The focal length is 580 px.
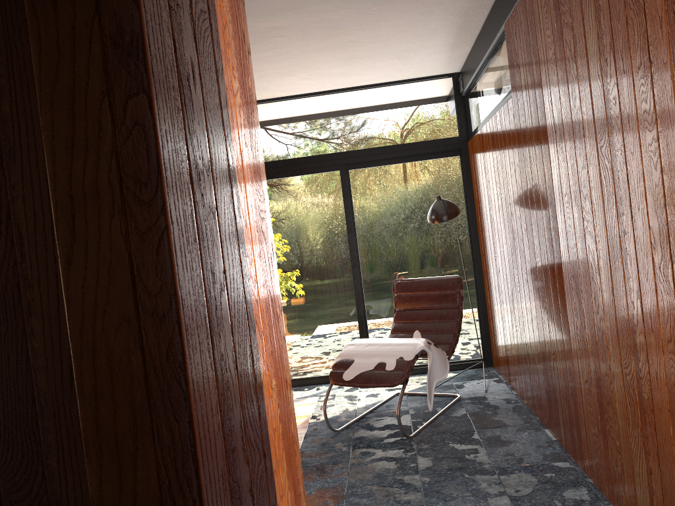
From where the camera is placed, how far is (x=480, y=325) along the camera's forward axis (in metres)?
5.16

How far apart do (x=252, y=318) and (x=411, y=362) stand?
8.63 ft

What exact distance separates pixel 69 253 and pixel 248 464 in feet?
1.56

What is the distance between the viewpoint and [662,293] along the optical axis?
1.81m

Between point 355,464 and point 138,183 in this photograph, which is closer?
point 138,183

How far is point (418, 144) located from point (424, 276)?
3.79 ft

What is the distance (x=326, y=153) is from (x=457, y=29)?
5.40 ft

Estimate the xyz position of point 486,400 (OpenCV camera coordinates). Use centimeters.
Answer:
(106, 105, 417)

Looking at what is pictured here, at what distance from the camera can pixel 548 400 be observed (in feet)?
11.1

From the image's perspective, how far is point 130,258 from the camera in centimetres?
75

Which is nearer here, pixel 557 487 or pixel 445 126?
pixel 557 487

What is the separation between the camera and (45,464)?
140 cm

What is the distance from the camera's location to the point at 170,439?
0.76m

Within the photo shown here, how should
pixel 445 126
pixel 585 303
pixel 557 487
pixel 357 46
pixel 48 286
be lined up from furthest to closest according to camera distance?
1. pixel 445 126
2. pixel 357 46
3. pixel 557 487
4. pixel 585 303
5. pixel 48 286

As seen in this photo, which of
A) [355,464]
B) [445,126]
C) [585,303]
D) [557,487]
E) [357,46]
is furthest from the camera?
[445,126]

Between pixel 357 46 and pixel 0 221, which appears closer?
pixel 0 221

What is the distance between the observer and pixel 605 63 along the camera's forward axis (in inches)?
80.1

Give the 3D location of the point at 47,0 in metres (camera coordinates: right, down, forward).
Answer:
(-0.37, -0.32, 0.75)

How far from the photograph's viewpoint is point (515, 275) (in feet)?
12.5

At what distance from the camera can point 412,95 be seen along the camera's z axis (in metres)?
5.09

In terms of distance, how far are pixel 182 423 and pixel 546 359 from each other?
2.91m

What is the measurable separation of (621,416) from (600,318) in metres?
0.38

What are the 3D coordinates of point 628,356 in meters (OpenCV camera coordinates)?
(1.06, 0.38, 2.14)
